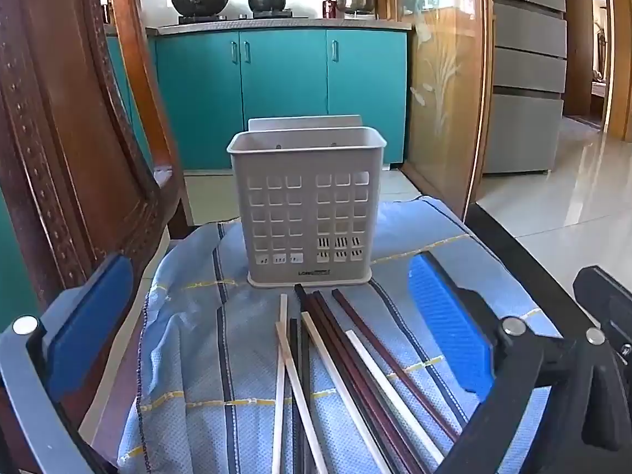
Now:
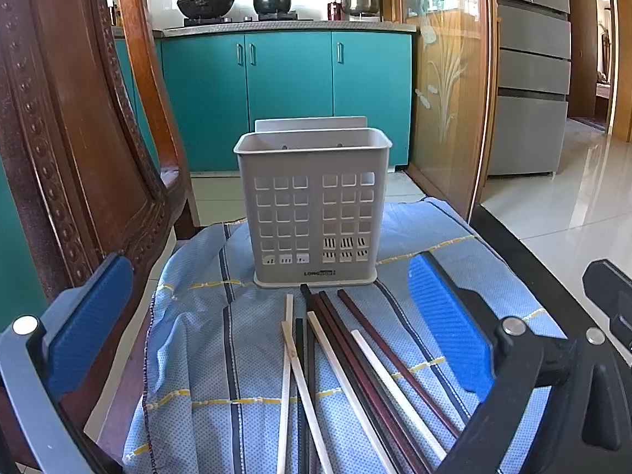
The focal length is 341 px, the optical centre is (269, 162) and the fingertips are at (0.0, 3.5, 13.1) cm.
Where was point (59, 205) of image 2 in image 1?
[50, 206]
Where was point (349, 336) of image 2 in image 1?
[344, 336]
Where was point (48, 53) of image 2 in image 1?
[39, 53]
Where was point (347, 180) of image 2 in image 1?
[341, 179]
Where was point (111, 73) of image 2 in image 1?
[103, 72]
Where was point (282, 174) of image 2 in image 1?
[275, 174]
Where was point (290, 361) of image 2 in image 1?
[284, 362]
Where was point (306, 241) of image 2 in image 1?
[300, 241]
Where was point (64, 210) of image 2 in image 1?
[56, 212]
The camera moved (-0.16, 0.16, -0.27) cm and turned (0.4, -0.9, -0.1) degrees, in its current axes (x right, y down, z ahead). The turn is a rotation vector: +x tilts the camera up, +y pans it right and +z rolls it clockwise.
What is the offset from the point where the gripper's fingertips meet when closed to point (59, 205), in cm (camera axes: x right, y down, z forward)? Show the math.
Match in image 1: (50, 206)
Lens distortion: too large to triangulate
Depth by eye: about 19.5 cm
Right of the camera: about -14.0 cm
Down from the camera: about 2.9 cm
Offset = (right, down, depth) - fingertips = (-14.0, 2.9, 19.5) - (0.0, 3.5, 13.1) = (-14.0, -0.6, 6.4) cm
Between the fingers? no
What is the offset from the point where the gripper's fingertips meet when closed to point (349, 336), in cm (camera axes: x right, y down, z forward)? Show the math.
Match in image 1: (344, 336)
Lens distortion: too large to triangulate
Depth by eye: about 28.2 cm
Right of the camera: about 7.5 cm
Down from the camera: about 16.3 cm
Offset = (right, down, depth) - fingertips = (7.5, 16.3, 28.2) - (0.0, 3.5, 13.1) = (7.5, 12.8, 15.1) cm
Between the fingers? no
